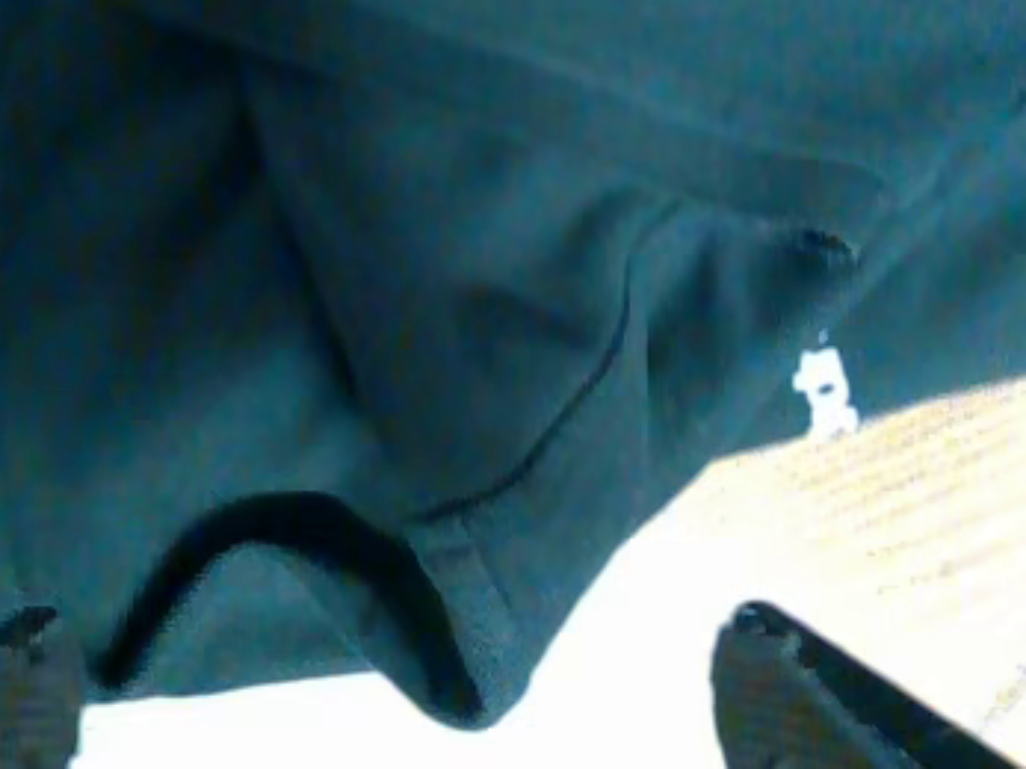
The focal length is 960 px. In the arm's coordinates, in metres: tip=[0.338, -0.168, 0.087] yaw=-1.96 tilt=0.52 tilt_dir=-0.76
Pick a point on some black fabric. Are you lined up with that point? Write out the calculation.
Black fabric: at (311, 149)
Spot straight below the gripper: (299, 506)
Offset right in the image ≈ 0.001 m
Offset up in the image ≈ 0.068 m
Image right, in the arm's axes = (cos(yaw), sin(yaw)) = (cos(-1.96), sin(-1.96)) = (-0.379, -0.925)
Image up, in the arm's axes = (-sin(yaw), cos(yaw)) = (0.925, -0.379)
Move = offset right × image right + offset up × image up = 0.001 × (-0.379, -0.925) + 0.068 × (0.925, -0.379) = (0.063, -0.027) m
New position = tip + move = (0.338, -0.168) + (0.063, -0.027) = (0.401, -0.195) m
Length of the move = √(0.063² + (-0.027)²) = 0.069 m
Lined up (within 0.02 m)? 0.069 ≥ 0.02, so no
